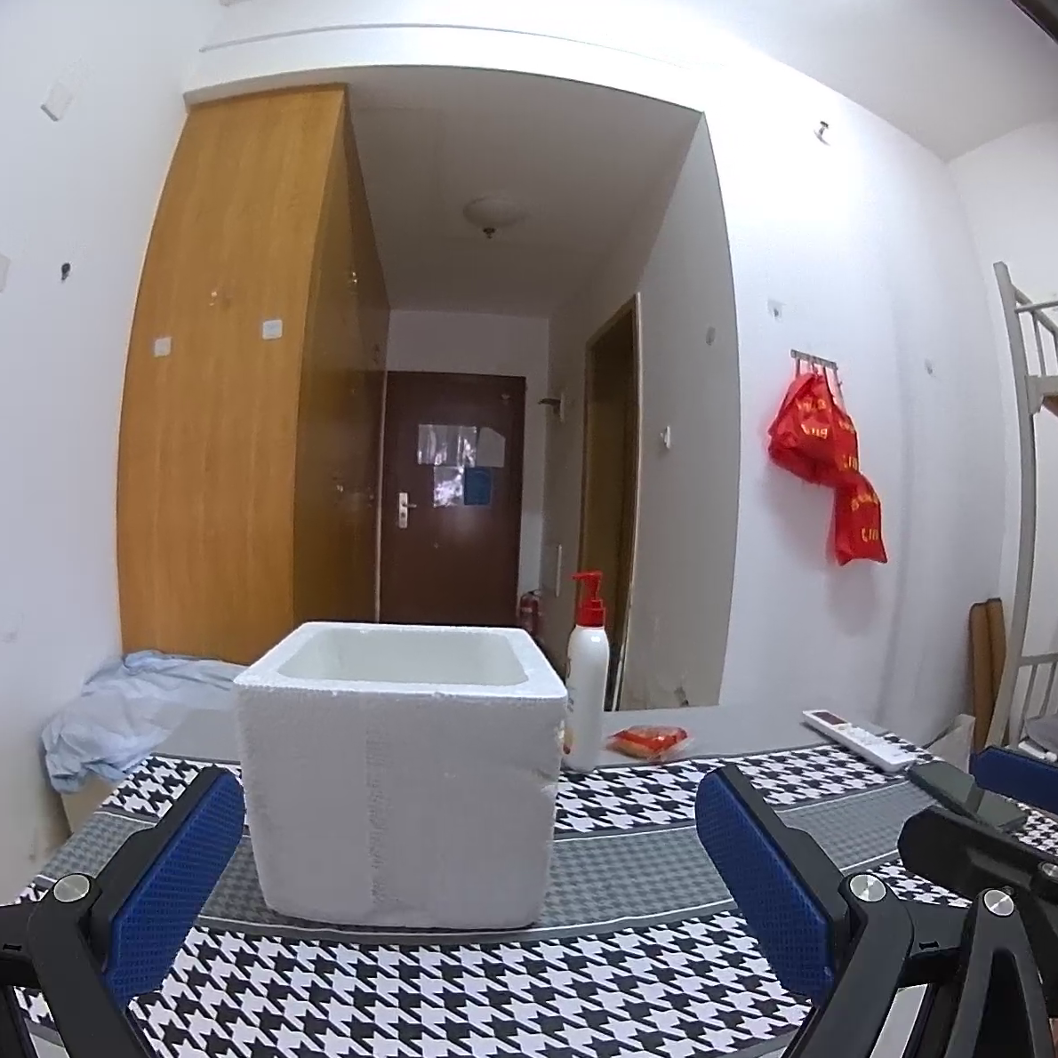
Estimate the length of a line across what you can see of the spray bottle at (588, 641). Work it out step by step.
Actual span ≈ 20.2 cm
Edge pixels: (583, 771), (592, 570)
Apparent span = √((592 − 583)² + (771 − 570)²) = 201 px
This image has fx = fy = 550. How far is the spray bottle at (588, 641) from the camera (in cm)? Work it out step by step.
Depth = focal length × actual span ÷ apparent span = 550 × 20.2 ÷ 201 = 55.3 cm
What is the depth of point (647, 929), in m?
0.297
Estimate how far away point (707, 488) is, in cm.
162.6
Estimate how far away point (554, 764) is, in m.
0.284
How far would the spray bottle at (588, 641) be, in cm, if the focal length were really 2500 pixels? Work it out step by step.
Depth = focal length × actual span ÷ apparent span = 2500 × 20.2 ÷ 201 = 251.2 cm
